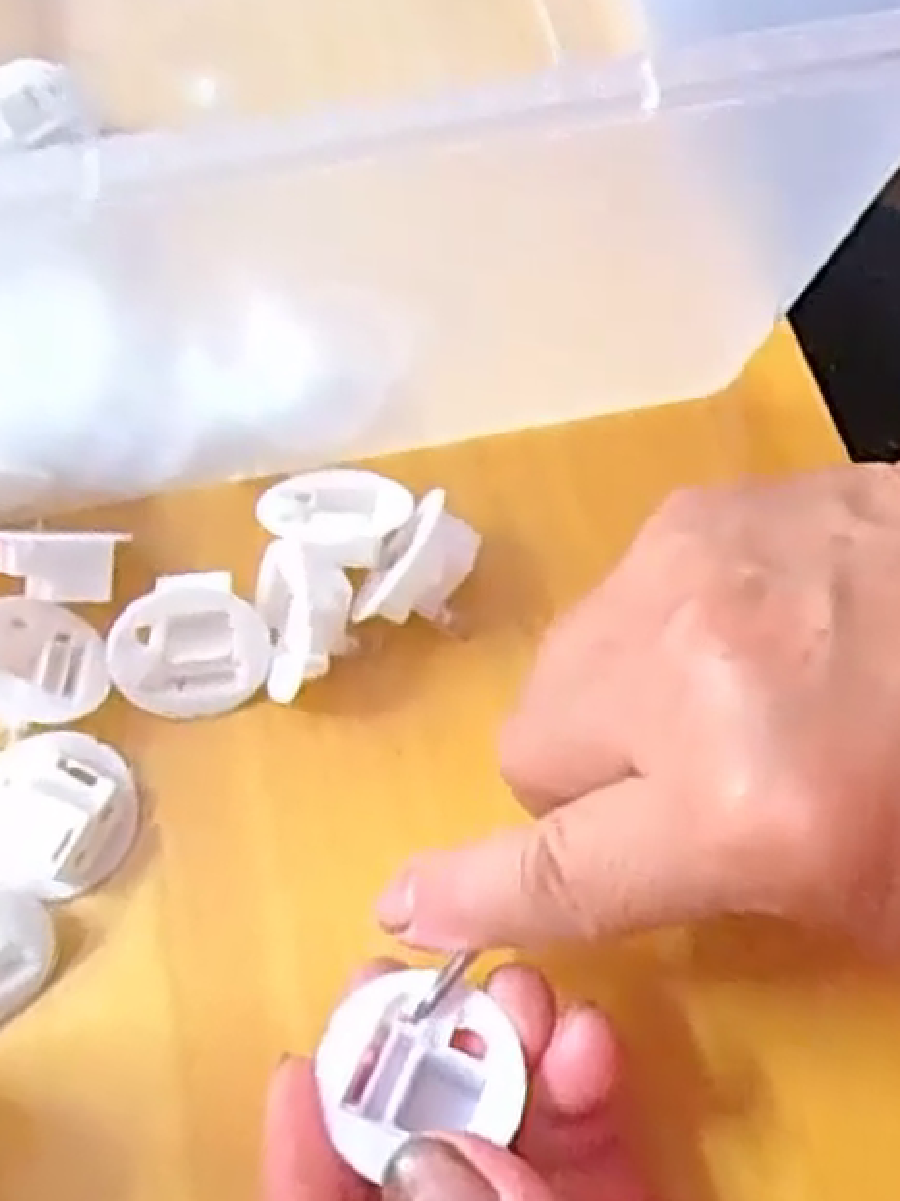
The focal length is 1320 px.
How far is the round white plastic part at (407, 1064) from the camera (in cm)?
21.4
